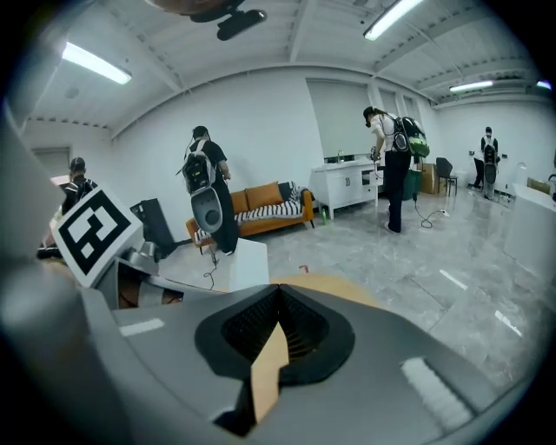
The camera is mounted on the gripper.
what is distance of the spot at pixel (317, 120) to the camera
=> 6.4 feet.
From this vantage point, how far off is the orange sofa at (269, 200)?
=> 6.2 feet.
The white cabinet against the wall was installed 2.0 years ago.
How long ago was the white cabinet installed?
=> It was installed 2.0 years ago.
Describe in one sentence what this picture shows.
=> A wide-angle view from a gripper shows a bright white room with a glossy tiled floor, where several people wearing backpack-like gear stand near a sofa and a white cabinet.
I want to know how far the spot at pixel (314, 102) is from the camera.
=> 6.0 feet.
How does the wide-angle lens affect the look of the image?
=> Strong fisheye distortion with dark corners.
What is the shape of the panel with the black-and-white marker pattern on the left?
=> It is square.
Could you estimate how much farther the spot at pixel (170, 129) is from the camera than the table at (334, 284)?
=> 4.0 feet.
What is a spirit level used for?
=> It is used to check whether a surface is perfectly horizontal or vertical.
